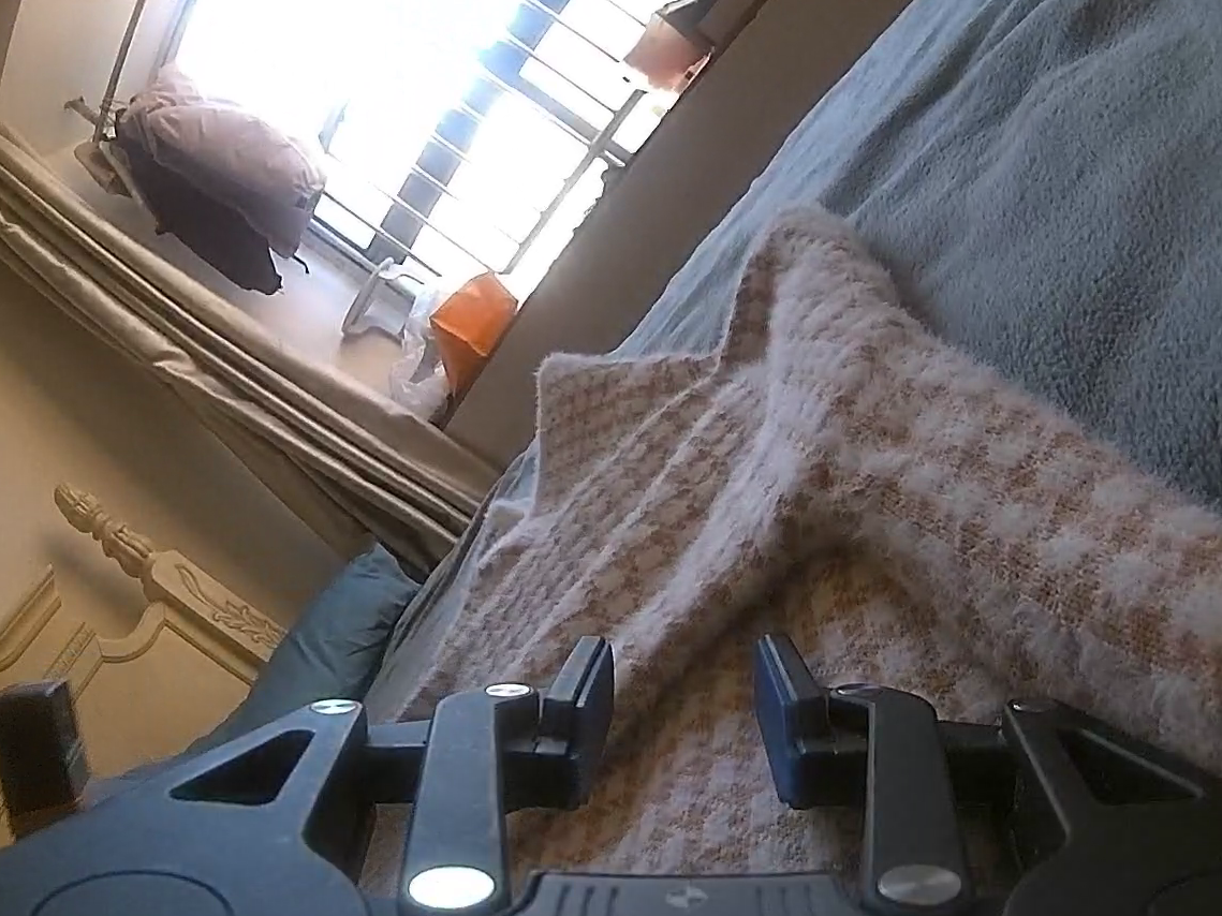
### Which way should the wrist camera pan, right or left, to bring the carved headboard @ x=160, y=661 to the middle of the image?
left

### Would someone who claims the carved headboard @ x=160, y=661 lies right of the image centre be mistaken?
yes

